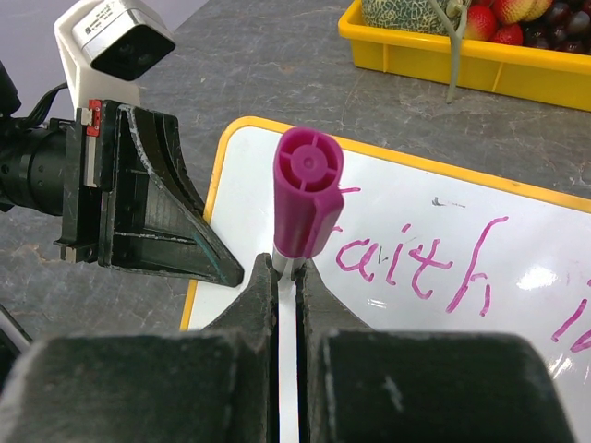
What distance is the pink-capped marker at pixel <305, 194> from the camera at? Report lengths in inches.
2.6
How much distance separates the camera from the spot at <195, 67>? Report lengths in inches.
21.5
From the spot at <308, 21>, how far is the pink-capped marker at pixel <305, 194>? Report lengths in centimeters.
57.0
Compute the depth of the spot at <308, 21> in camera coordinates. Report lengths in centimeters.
54.8
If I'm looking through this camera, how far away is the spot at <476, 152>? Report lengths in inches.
14.4
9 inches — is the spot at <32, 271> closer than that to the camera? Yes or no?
no
